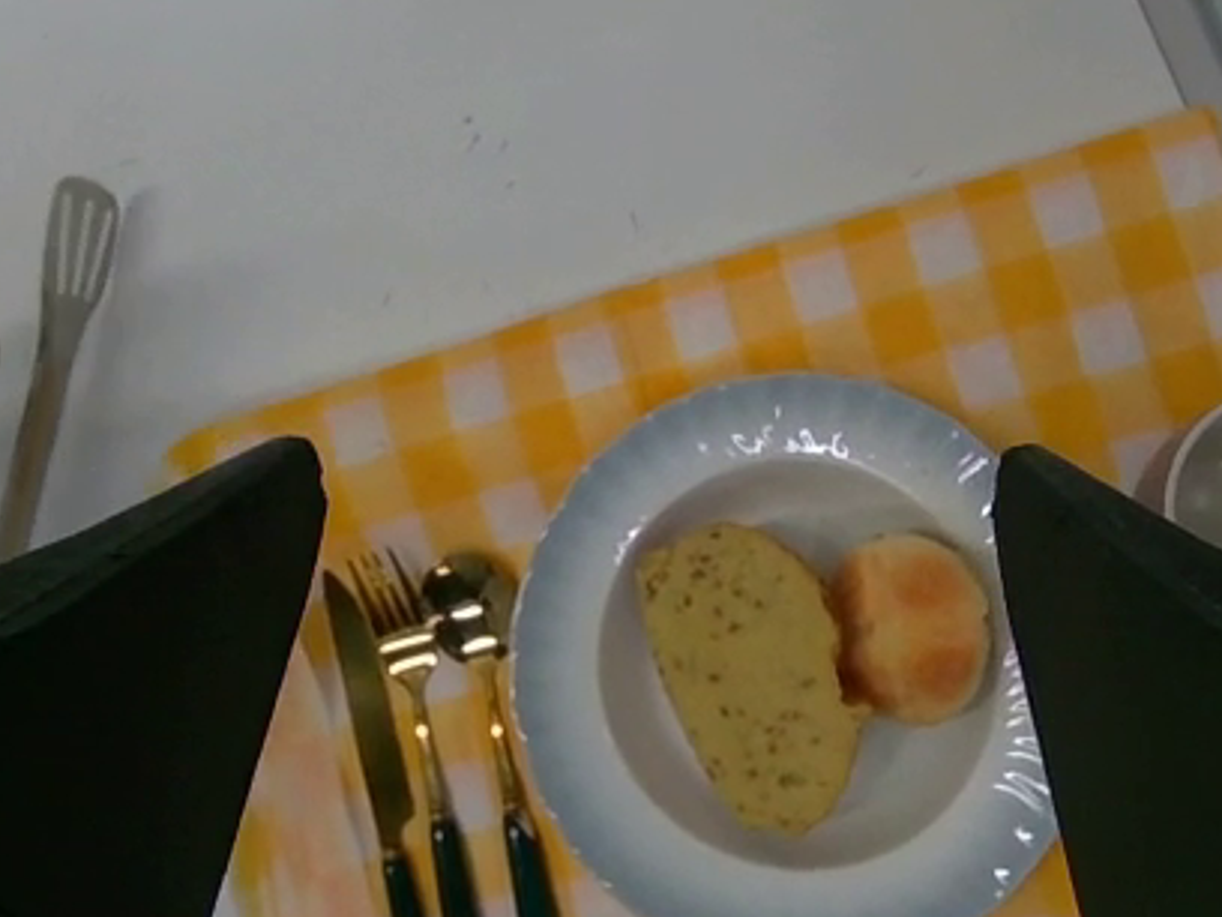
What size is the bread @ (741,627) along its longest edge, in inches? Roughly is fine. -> 4 inches
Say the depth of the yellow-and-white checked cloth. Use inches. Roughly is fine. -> 18 inches
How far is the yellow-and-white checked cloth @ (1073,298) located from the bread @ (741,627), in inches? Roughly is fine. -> 7 inches
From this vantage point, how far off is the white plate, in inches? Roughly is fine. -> 18 inches
